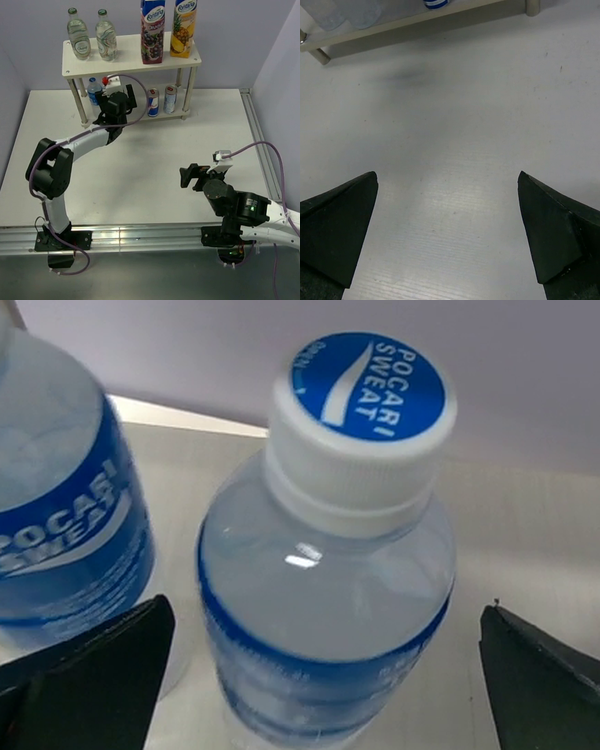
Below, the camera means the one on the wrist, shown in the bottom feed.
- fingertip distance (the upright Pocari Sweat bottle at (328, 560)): 5 centimetres.
